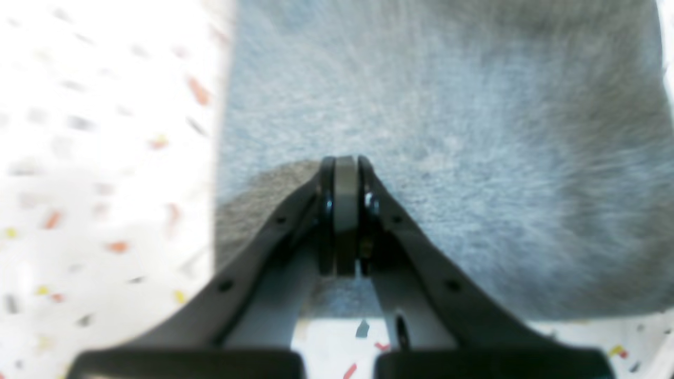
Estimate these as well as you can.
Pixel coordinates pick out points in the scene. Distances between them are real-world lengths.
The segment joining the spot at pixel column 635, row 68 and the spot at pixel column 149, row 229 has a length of 27.1 cm.
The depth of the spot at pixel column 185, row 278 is 15.5 cm.
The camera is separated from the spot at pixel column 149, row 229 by 15.2 cm.
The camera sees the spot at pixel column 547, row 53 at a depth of 15.1 cm.
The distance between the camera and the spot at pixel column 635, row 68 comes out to 14.7 cm.
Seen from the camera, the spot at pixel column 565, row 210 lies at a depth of 14.5 cm.
